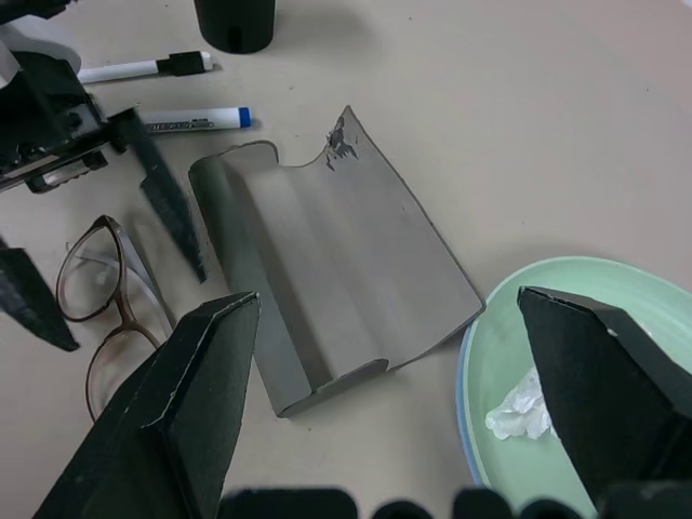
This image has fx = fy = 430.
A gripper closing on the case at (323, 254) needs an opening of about 11.3cm.
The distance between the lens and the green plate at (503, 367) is 21.8cm.
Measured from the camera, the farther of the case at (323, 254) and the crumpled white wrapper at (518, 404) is the case.
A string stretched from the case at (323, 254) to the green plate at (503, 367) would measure 11.3cm.
